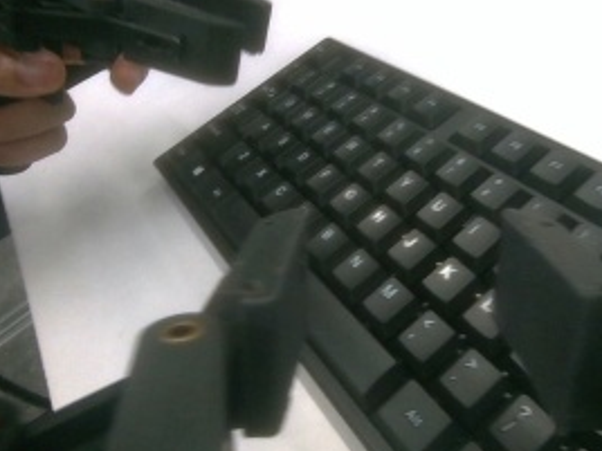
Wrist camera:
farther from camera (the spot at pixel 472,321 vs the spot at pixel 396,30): spot at pixel 396,30
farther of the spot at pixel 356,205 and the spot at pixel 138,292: spot at pixel 138,292
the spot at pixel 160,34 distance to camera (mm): 174
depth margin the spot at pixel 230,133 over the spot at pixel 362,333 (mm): 101
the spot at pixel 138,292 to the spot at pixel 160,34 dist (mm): 121
